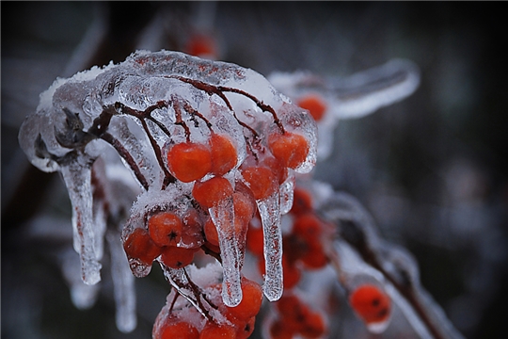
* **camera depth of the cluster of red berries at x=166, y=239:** 138mm
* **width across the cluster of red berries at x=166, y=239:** 16mm
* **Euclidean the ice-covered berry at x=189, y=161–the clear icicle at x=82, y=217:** 43mm
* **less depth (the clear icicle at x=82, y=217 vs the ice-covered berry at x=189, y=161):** the ice-covered berry
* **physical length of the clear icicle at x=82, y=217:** 29mm
